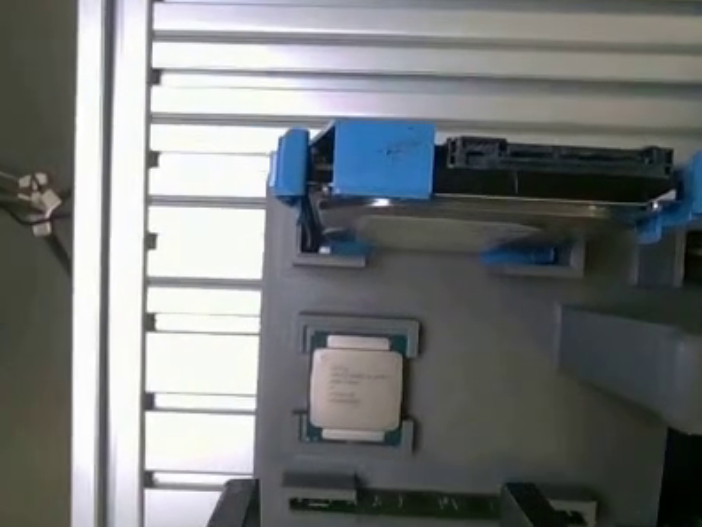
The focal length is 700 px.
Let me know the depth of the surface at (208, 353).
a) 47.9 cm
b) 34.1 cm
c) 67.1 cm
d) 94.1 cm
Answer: b)
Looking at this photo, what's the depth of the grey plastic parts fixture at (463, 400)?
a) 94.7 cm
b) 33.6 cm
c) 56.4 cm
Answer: b)
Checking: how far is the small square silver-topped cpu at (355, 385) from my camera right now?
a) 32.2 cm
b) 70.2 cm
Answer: a)
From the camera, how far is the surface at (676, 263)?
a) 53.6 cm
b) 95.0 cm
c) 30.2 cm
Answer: c)
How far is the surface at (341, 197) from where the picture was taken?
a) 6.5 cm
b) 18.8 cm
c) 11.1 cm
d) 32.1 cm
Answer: b)
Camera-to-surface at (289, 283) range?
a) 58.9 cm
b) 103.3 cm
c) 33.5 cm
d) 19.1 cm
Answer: c)
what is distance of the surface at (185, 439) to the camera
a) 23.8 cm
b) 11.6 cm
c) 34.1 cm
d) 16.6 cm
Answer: c)
